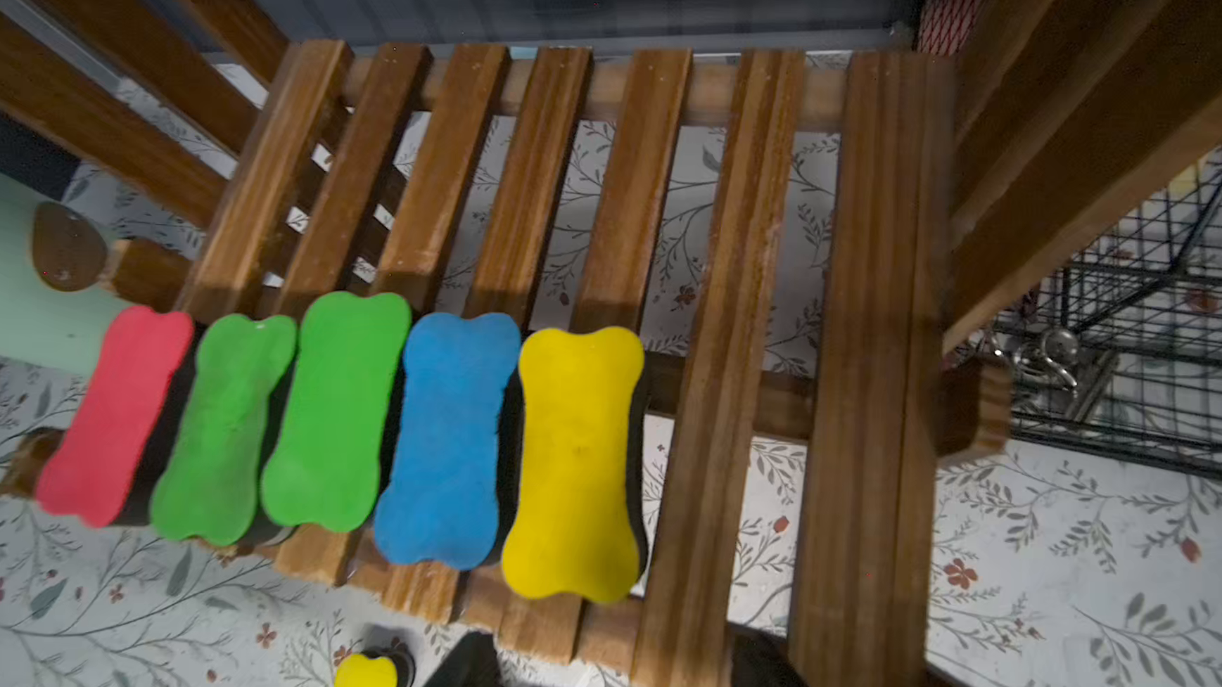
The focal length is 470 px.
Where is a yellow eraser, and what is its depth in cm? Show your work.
Location: (577, 463)
Edge pixels: (521, 465), (640, 465)
Apparent size = 640 - 521 = 119 px
True size: about 3.3 cm
Depth = focal length * true size / apparent size = 470 * 3.3 / 119 = 13.0 cm
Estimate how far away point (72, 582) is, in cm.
34.4
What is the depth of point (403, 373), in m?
0.153
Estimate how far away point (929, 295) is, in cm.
14.7
